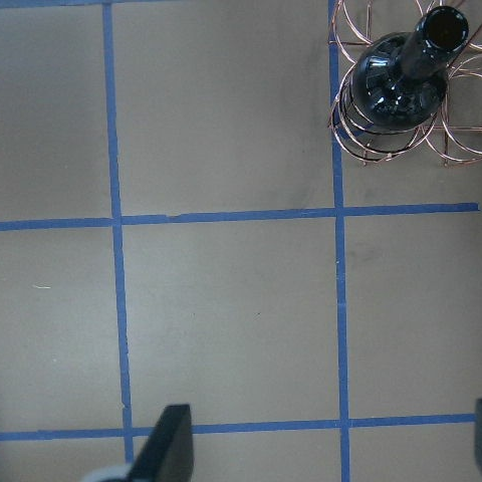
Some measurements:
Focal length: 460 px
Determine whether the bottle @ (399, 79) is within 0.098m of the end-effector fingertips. nope
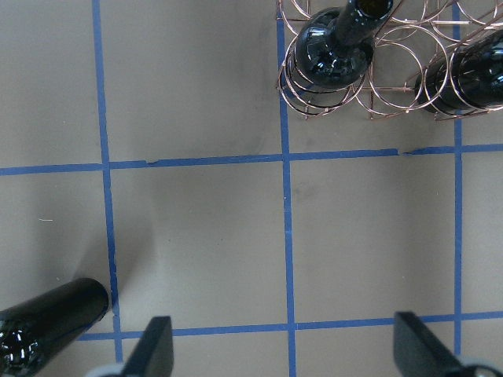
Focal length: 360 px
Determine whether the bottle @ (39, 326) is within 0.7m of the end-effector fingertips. yep
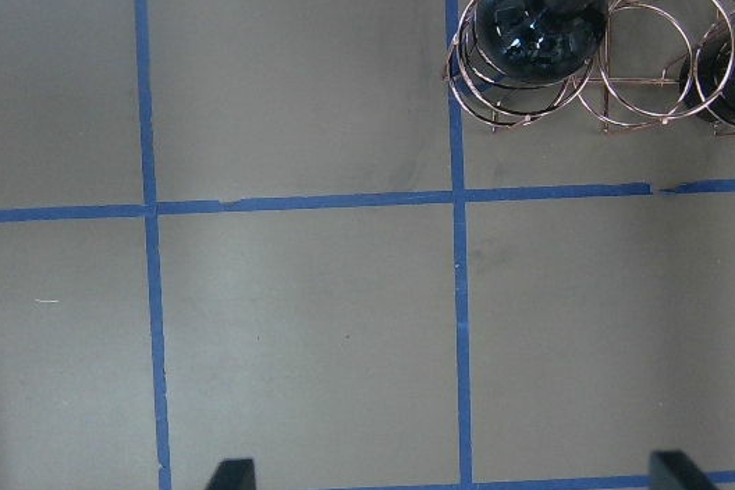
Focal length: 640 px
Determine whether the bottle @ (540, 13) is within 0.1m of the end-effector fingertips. nope
